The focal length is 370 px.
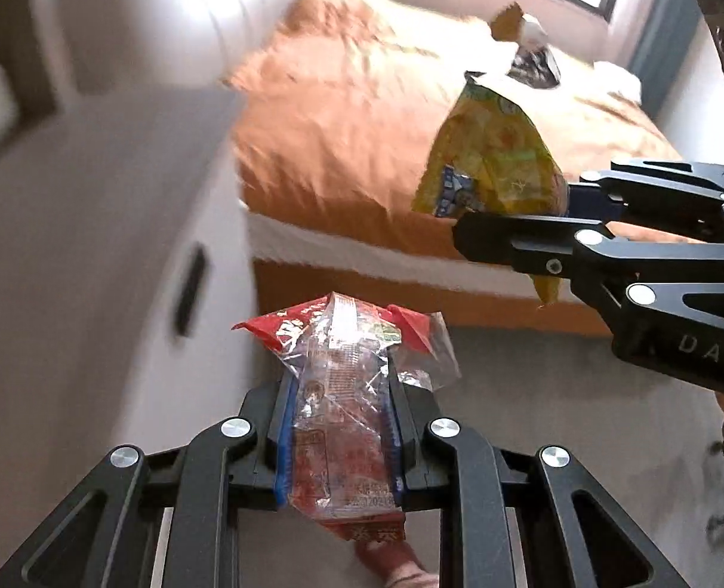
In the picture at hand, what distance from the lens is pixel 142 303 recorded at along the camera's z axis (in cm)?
15.6

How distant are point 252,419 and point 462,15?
91.93 inches

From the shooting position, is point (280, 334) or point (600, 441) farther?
point (600, 441)

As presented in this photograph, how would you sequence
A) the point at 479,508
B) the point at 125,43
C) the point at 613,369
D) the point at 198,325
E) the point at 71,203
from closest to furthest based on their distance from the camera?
the point at 479,508, the point at 71,203, the point at 198,325, the point at 125,43, the point at 613,369

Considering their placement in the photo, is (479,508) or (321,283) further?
(321,283)

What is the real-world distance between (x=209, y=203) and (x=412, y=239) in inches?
16.96

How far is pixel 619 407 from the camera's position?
101.3 centimetres

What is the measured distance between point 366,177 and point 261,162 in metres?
0.19

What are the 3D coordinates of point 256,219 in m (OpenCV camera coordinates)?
(-0.179, -0.127, 0.604)

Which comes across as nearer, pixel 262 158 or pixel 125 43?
pixel 125 43

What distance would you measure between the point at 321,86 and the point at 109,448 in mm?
886

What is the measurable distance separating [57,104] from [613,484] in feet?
5.01

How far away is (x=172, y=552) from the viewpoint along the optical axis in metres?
0.04

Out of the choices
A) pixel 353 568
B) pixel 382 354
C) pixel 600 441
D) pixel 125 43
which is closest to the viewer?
pixel 382 354

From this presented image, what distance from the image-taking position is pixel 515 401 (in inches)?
38.81

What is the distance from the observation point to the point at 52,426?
11.3 centimetres

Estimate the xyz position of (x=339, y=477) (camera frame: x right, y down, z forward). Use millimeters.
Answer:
(-5, 45, 82)

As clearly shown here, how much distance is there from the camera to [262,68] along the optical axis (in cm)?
77.4

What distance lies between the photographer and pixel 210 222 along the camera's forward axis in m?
0.29

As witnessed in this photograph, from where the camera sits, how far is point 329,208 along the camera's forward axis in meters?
0.62

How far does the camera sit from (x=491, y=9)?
1587 millimetres

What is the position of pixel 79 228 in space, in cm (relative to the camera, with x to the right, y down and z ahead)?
(-17.0, -3.8, 17.2)

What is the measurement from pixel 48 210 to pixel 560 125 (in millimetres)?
1210
